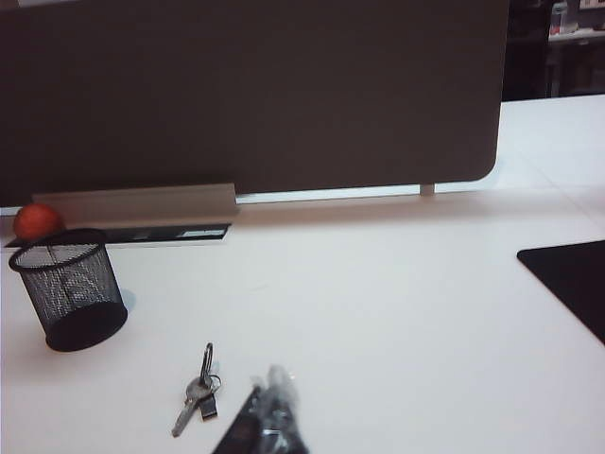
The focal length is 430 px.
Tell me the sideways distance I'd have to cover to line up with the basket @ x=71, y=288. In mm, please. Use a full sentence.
Measured left/right from the fingertips, the basket @ x=71, y=288 sits 230 mm left.

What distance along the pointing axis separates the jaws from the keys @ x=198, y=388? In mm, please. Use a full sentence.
In the pointing direction, the distance still to close between the jaws and the keys @ x=198, y=388 is 179 mm.

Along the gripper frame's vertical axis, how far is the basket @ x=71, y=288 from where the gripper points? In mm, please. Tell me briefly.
You'd move 195 mm down.

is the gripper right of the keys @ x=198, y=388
yep

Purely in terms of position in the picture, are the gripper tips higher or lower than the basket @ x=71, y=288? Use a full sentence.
The gripper tips are lower in the picture.

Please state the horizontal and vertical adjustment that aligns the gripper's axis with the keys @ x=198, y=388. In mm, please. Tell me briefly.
Move the gripper 89 mm left and 231 mm down.

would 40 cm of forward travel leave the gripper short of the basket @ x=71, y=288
nope

